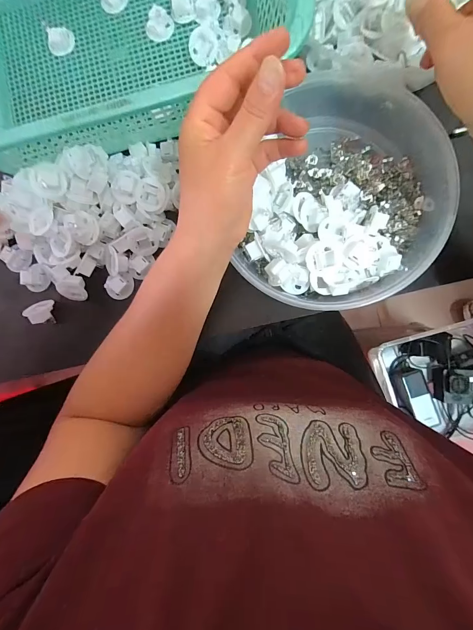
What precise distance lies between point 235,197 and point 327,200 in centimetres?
12.9

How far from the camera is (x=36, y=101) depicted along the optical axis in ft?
1.22

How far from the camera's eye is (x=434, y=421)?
0.68m

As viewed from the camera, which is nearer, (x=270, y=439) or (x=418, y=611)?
(x=418, y=611)

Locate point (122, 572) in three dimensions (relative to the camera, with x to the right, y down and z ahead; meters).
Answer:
(-0.059, 0.133, 0.157)

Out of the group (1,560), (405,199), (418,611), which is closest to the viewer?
(418,611)

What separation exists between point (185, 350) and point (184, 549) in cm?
17.2

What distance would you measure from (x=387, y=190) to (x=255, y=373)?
25.1cm

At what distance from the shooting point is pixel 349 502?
193mm

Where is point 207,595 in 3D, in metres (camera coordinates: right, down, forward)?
(-0.014, 0.133, 0.145)

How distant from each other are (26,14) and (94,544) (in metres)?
0.56

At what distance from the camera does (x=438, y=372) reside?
715mm

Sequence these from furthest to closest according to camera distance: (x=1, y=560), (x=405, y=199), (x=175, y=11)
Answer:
(x=175, y=11), (x=405, y=199), (x=1, y=560)

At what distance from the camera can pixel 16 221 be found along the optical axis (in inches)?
12.89

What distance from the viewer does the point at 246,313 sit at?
0.43 metres

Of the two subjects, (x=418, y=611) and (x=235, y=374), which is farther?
(x=235, y=374)

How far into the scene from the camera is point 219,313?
1.348 ft

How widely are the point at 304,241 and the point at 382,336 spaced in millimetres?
890

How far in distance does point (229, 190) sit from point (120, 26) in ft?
1.08

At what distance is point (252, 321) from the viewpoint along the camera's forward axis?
1.433 feet

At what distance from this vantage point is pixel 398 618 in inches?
5.59

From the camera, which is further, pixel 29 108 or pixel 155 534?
pixel 29 108

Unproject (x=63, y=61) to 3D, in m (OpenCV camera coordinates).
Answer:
(-0.208, -0.306, 0.367)
